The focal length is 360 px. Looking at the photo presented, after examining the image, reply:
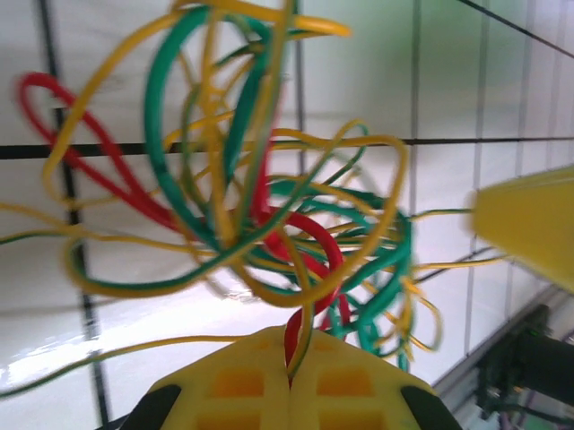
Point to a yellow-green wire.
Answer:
(305, 337)

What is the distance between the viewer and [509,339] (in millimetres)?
393

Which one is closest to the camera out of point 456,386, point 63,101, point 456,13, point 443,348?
point 63,101

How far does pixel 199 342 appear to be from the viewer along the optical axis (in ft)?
0.49

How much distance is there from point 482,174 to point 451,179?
0.06m

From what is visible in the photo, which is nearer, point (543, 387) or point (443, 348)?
point (443, 348)

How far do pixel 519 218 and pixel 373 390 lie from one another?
0.276 feet

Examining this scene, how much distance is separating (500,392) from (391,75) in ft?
1.22

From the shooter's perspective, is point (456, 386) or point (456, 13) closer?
point (456, 13)

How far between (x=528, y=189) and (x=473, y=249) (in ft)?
0.73

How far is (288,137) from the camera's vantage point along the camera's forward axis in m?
0.17

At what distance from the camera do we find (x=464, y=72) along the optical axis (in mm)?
267

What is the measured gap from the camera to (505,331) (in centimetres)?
39.6

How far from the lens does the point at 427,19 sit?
8.95 inches

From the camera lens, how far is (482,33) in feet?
0.92

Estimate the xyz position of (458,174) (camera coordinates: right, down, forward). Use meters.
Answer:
(0.138, -0.034, 0.280)

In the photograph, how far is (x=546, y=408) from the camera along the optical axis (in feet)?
1.26

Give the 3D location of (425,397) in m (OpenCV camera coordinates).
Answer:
(0.024, 0.031, 0.060)
